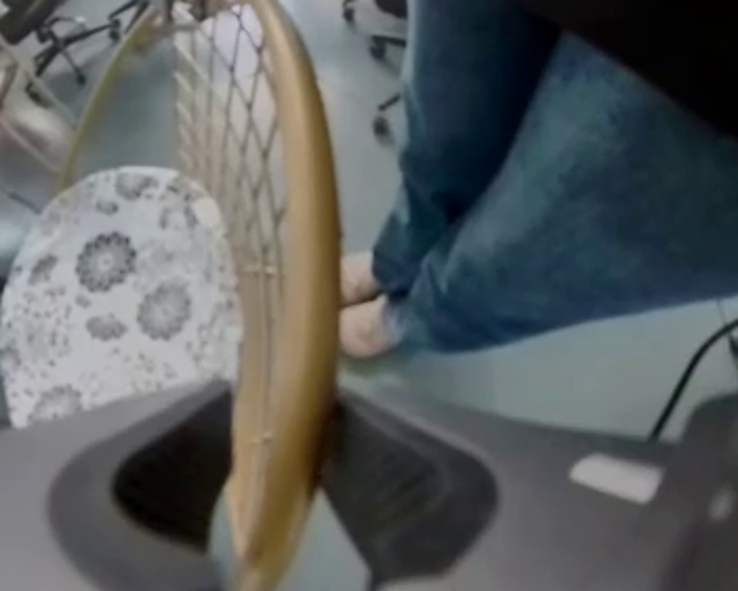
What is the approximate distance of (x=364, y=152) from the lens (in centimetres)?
93.1

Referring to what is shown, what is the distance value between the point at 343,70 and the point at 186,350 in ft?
3.786

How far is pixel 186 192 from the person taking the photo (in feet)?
1.031

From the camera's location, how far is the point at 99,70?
0.920m

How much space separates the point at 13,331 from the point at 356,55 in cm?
135.0

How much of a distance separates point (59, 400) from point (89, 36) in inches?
79.67

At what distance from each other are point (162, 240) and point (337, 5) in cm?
152.0

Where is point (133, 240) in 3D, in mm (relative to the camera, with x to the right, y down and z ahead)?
(-290, -59, 316)

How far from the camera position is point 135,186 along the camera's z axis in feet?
1.017

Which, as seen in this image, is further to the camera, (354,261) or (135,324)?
(354,261)

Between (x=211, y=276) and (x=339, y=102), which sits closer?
(x=211, y=276)

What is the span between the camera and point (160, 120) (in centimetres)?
90.6

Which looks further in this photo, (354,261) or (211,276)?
(354,261)

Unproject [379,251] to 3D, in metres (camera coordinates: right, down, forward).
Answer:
(0.024, -0.094, 0.693)

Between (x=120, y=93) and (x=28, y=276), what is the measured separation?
1244 millimetres

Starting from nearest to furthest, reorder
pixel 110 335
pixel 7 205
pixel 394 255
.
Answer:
pixel 110 335
pixel 394 255
pixel 7 205

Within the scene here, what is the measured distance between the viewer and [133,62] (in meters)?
0.966

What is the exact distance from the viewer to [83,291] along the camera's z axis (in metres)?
0.303

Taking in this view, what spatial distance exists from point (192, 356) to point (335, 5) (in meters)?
1.637

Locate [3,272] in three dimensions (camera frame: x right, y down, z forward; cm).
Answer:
(-134.2, -0.3, 67.9)

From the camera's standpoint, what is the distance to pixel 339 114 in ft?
3.137

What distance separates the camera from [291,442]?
8.1 centimetres

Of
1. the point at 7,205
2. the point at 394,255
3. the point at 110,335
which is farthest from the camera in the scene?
the point at 7,205
